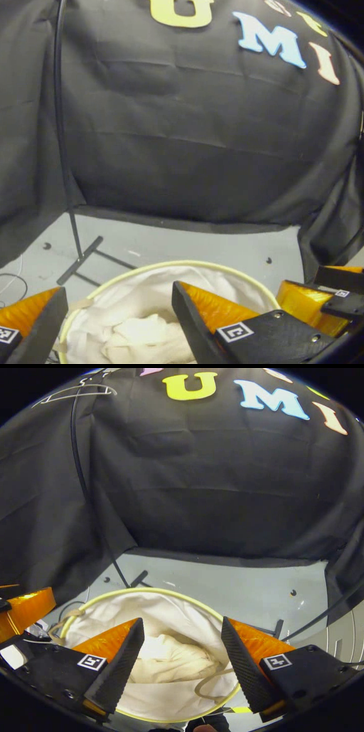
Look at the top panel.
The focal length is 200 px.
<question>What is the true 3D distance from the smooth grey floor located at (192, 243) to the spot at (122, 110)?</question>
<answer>75.5 cm</answer>
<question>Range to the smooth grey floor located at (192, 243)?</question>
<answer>94.5 cm</answer>
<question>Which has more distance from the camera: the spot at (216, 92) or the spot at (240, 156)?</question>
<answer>the spot at (240, 156)</answer>
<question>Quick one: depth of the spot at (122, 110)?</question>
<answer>73.7 cm</answer>
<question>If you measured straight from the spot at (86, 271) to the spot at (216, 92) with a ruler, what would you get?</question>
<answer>100.5 cm</answer>
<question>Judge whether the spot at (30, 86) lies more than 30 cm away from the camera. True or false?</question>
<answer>true</answer>
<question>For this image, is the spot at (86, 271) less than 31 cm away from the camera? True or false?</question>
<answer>false</answer>
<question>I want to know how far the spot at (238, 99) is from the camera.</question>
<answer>71.6 cm</answer>
